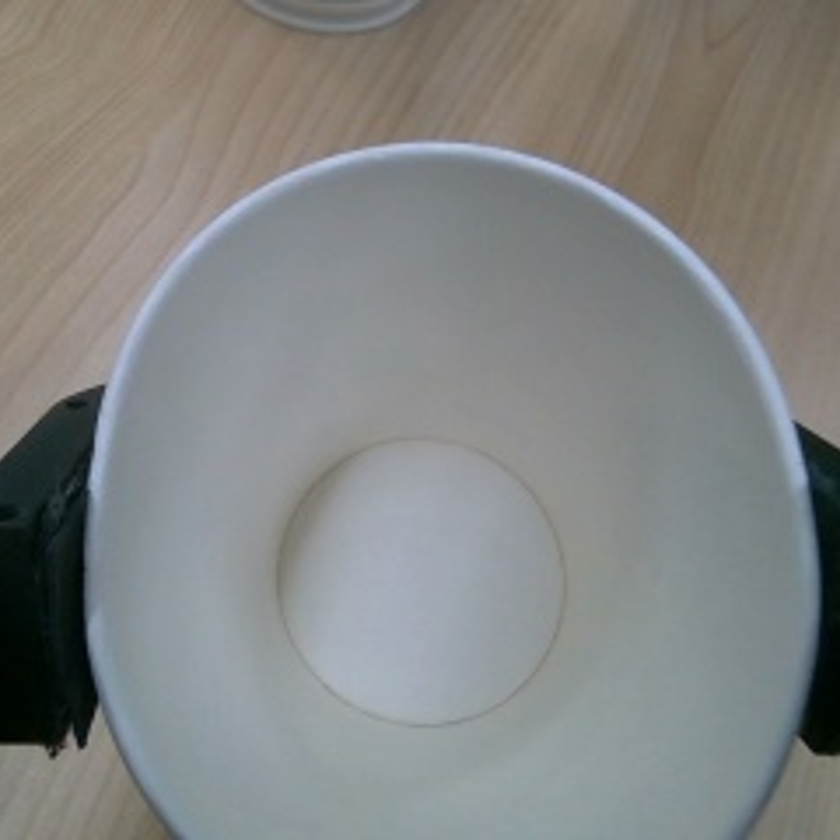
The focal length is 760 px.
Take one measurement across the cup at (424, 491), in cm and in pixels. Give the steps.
True size ~ 6.6 cm
Edges: (92, 491), (803, 491)
Apparent size = 803 - 92 = 711 px
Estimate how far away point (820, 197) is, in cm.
22.9
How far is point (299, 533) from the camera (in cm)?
13.0
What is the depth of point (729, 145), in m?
0.23
